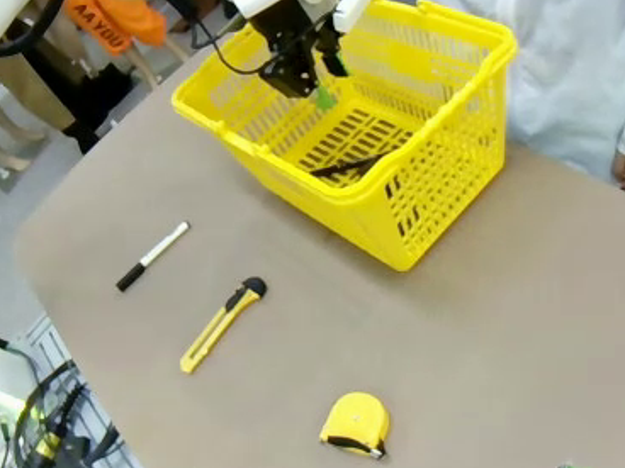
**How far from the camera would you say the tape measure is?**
58.7 centimeters

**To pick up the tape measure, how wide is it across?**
6.1 centimeters

